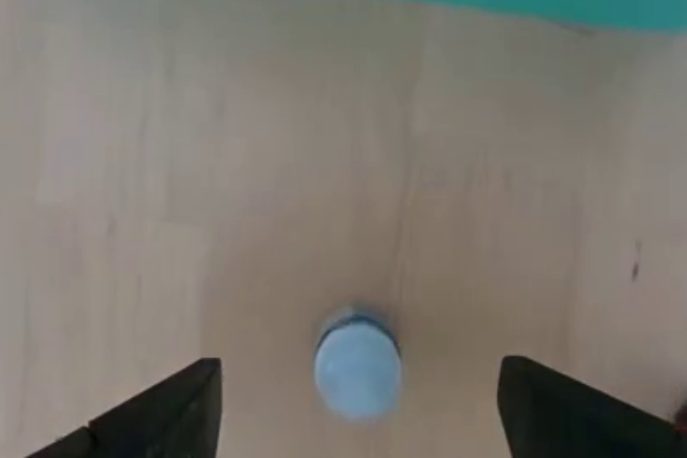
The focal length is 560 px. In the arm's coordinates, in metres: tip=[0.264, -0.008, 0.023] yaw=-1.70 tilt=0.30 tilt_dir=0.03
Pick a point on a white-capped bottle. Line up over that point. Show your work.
White-capped bottle: pixel (359, 367)
Where the gripper would land: (367, 382)
Error right in the picture ≈ -0.001 m
Error up in the picture ≈ 0.003 m
Picture right, in the arm's axes = (cos(yaw), sin(yaw)) = (cos(-1.70), sin(-1.70)) = (-0.129, -0.992)
Picture up, in the arm's axes = (-sin(yaw), cos(yaw)) = (0.992, -0.129)
Move = error right × picture right + error up × picture up = -0.001 × (-0.129, -0.992) + 0.003 × (0.992, -0.129) = (0.003, 0.001) m
Target = tip + move = (0.264, -0.008) + (0.003, 0.001) = (0.267, -0.007) m
Distance to move = √(0.003² + 0.001²) = 0.003 m
Already lined up (within 0.02 m)? 0.003 < 0.02, so yes
